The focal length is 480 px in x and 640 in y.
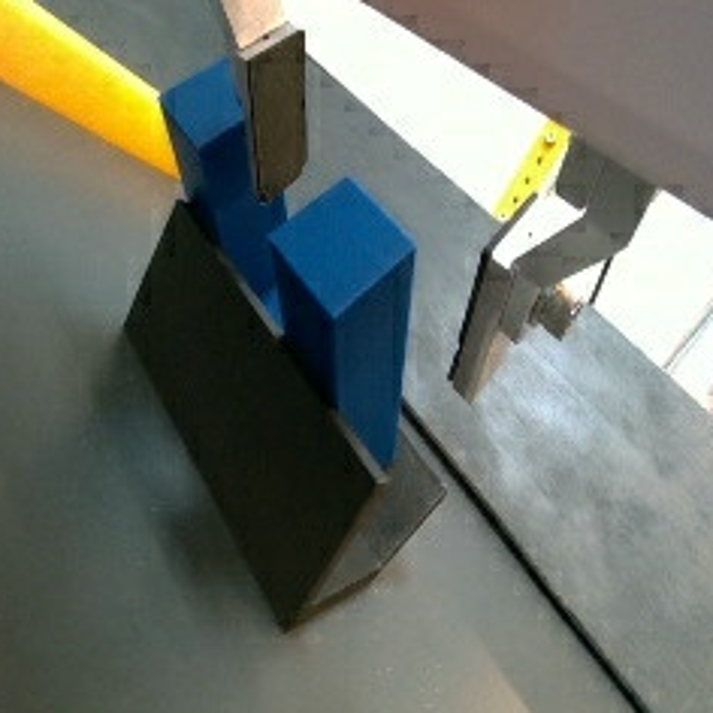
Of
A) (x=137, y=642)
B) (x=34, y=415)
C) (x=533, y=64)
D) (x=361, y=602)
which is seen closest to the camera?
(x=533, y=64)

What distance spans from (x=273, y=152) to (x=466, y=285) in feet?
1.05

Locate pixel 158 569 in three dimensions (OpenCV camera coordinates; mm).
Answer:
(-55, 44, 128)

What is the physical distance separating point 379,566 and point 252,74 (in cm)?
14.3

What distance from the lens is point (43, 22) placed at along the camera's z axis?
0.941 feet

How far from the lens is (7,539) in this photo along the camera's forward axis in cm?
10.4

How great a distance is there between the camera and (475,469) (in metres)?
0.36

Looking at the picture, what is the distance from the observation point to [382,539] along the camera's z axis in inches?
7.75

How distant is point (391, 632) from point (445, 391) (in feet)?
0.73

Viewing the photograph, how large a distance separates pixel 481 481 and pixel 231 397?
0.789 feet

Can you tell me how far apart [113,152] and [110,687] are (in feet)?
1.03

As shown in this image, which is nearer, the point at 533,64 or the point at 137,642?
the point at 533,64

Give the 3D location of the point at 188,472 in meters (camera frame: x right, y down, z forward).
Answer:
(-0.058, 0.030, 0.162)

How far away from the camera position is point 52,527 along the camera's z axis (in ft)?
0.37

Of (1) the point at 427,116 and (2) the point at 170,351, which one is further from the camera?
(1) the point at 427,116

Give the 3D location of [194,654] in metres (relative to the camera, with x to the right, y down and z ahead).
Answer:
(-0.041, 0.057, 0.118)

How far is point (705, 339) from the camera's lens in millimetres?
478

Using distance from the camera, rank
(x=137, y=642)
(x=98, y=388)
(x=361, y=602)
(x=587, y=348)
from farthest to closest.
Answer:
(x=587, y=348) > (x=361, y=602) > (x=98, y=388) > (x=137, y=642)

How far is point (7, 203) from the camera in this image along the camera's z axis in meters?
0.20

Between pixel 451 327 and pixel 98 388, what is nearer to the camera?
pixel 98 388

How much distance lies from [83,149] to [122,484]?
0.23 metres

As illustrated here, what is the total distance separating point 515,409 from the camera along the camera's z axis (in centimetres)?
38.3

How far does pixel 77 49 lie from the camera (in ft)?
1.00
